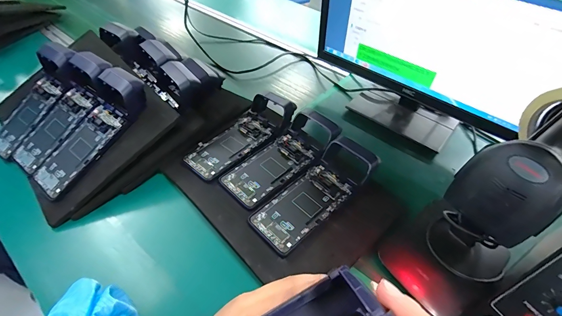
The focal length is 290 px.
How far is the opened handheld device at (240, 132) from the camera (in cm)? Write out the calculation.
Edge pixels: (198, 175), (287, 99)
Physical size ≈ 21.2 cm
Apparent size = √((287 − 198)² + (175 − 99)²) = 117 px
Depth = focal length × physical size ÷ apparent size = 290 × 21.2 ÷ 117 = 52.5 cm
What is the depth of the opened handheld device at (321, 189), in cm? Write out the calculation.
Edge pixels: (265, 241), (365, 149)
Physical size ≈ 21.0 cm
Apparent size = √((365 − 265)² + (241 − 149)²) = 136 px
Depth = focal length × physical size ÷ apparent size = 290 × 21.0 ÷ 136 = 44.8 cm
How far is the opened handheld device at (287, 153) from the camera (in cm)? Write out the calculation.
Edge pixels: (235, 197), (329, 119)
Physical size ≈ 20.7 cm
Apparent size = √((329 − 235)² + (197 − 119)²) = 122 px
Depth = focal length × physical size ÷ apparent size = 290 × 20.7 ÷ 122 = 49.2 cm
